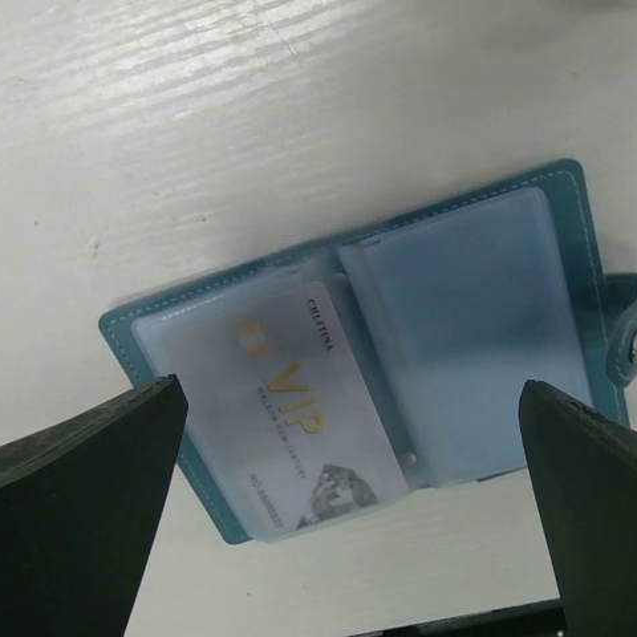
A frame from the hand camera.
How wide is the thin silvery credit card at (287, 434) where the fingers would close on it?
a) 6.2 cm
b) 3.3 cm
a
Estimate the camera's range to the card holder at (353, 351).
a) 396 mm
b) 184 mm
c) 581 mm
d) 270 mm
b
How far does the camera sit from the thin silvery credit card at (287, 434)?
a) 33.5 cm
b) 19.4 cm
b
